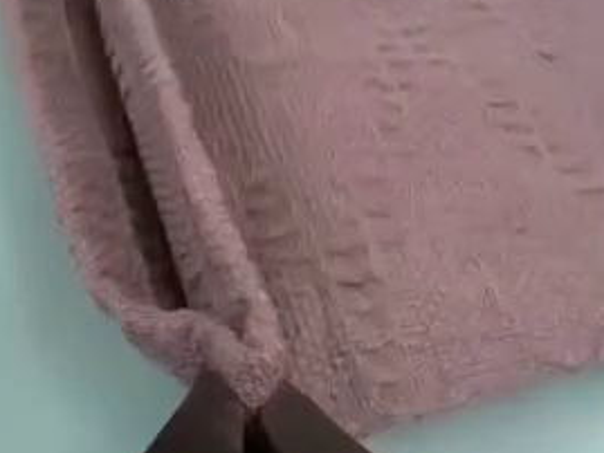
> Give me the depth of point (28, 359). Answer in meters. Return JSON.
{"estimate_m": 0.155}
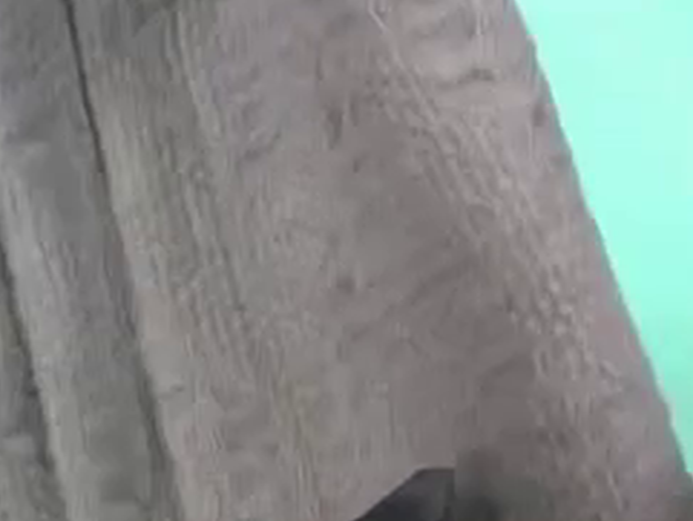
> Give me the depth of point (179, 228). Answer in meters. Return JSON.
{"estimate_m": 0.130}
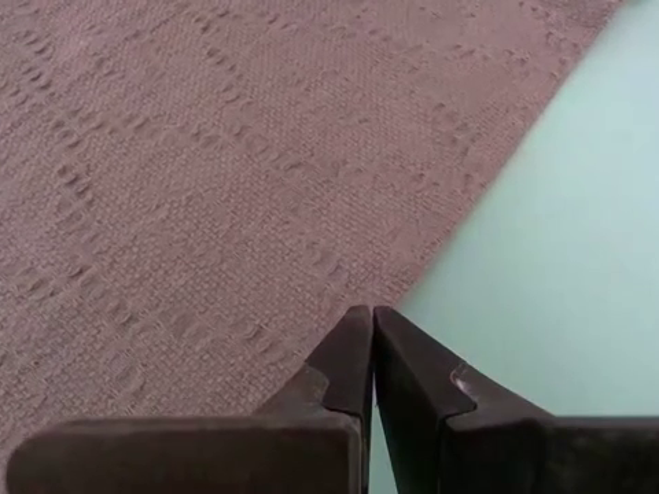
> Give me the depth of point (613, 277). Answer in meters. Return JSON.
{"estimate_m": 0.150}
